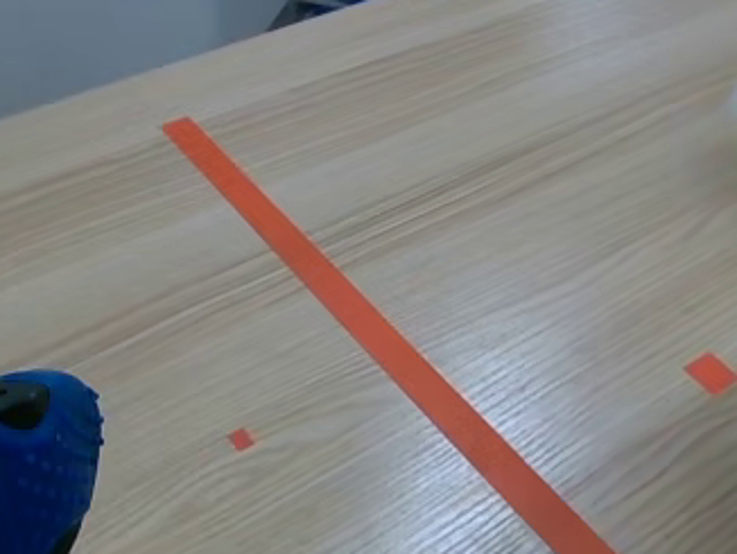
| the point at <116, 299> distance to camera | 44cm |
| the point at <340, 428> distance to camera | 38cm |
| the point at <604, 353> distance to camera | 41cm |
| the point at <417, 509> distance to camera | 35cm |
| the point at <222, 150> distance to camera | 53cm |
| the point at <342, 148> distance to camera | 53cm |
